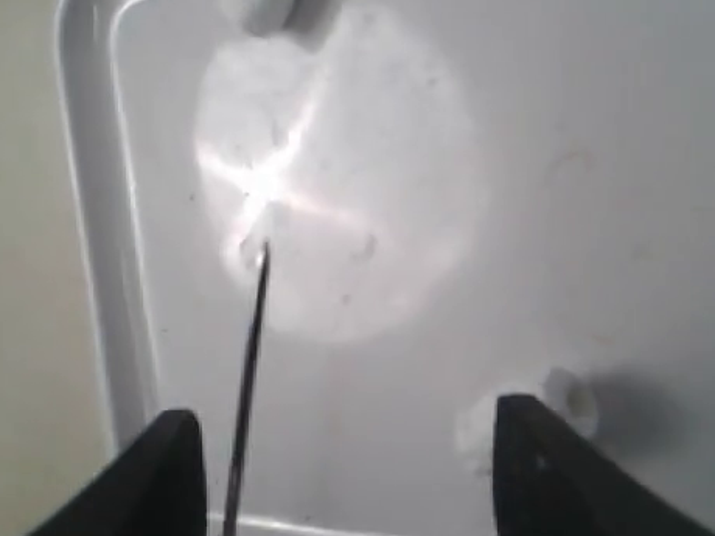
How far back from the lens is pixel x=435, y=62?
17.8 centimetres
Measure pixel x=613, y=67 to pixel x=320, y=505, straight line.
13.2 centimetres
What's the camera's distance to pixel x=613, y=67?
15.5 centimetres
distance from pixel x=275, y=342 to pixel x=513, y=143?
8.7 centimetres
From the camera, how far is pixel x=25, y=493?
29.7 centimetres
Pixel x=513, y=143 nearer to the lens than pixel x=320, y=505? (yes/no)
yes
